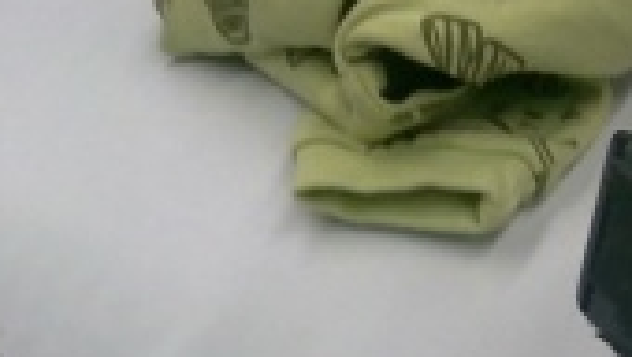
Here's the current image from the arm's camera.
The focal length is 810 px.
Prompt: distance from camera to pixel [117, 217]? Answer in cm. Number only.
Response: 24.8

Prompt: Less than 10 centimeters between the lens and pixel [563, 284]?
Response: no

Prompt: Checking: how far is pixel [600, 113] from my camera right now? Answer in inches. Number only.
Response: 9.3

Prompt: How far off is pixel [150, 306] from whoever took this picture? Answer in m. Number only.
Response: 0.218

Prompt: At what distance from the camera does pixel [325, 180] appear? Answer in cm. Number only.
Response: 22.2

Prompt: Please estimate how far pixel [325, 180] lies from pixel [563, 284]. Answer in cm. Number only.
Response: 6.4

